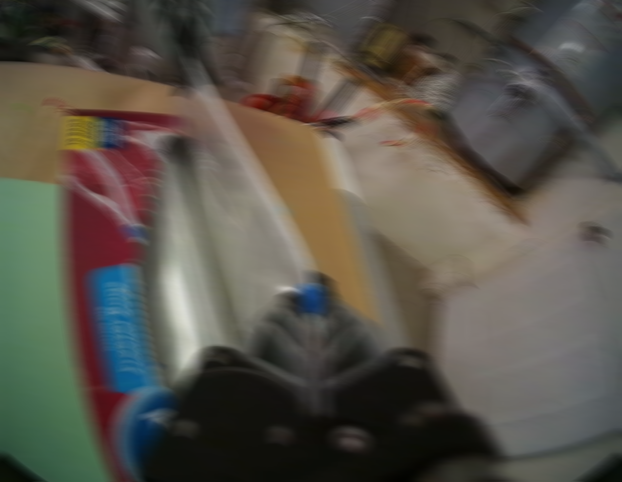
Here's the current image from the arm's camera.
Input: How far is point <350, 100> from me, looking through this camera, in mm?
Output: 1094 mm.
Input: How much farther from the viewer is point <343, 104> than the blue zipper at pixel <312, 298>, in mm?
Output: 995 mm.
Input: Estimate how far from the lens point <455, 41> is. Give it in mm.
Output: 1225 mm.
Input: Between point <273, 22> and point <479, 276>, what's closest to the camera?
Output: Point <273, 22>.
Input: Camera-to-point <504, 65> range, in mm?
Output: 967 mm.
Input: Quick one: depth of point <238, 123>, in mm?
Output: 308 mm.
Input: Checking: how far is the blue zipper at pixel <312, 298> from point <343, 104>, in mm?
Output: 1171 mm.
